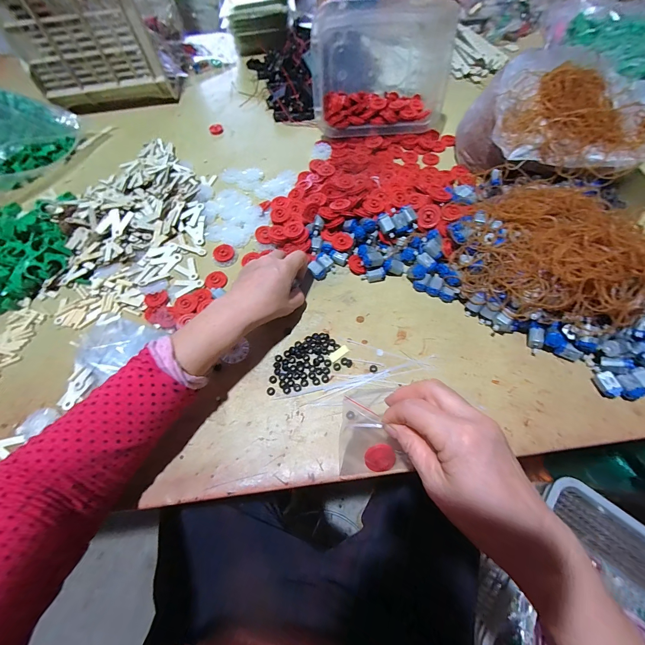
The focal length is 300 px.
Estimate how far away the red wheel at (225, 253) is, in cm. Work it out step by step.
Opposite edges: (212, 253), (235, 253)
Physical size ≈ 3.7 cm
Apparent size = 235 − 212 = 23 px
Depth = focal length × physical size / apparent size = 300 × 3.7 / 23 = 48.3 cm
